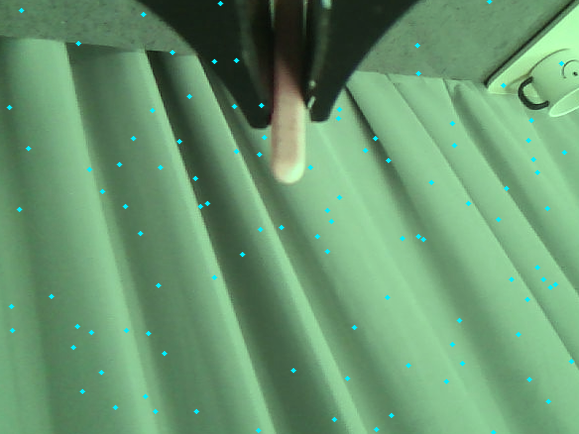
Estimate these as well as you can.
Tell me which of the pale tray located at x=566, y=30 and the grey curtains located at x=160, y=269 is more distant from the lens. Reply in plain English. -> My answer is the pale tray.
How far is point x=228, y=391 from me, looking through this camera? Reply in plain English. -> Around 41.8 centimetres.
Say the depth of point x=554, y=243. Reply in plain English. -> Its depth is about 75.3 centimetres.
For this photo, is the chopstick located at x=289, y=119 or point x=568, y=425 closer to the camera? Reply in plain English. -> The chopstick located at x=289, y=119 is closer to the camera.
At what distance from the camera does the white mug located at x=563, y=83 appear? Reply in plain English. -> About 86.1 centimetres from the camera.
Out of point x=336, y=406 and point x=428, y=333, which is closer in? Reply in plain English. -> Point x=336, y=406 sits closer.
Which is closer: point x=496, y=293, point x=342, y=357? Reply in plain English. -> Closer: point x=342, y=357
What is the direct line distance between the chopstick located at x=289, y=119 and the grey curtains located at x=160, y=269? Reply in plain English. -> Roughly 38.3 centimetres.
